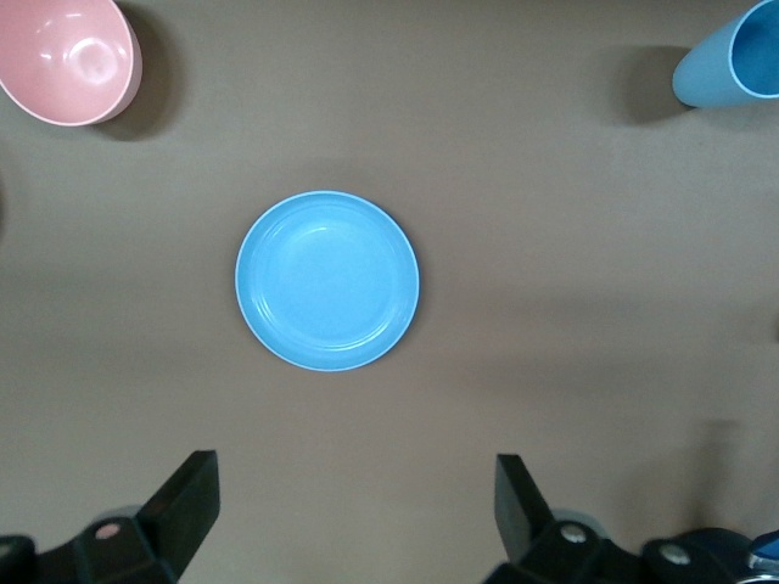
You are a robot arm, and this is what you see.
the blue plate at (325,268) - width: 198 mm
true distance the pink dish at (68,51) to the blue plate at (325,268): 340 mm
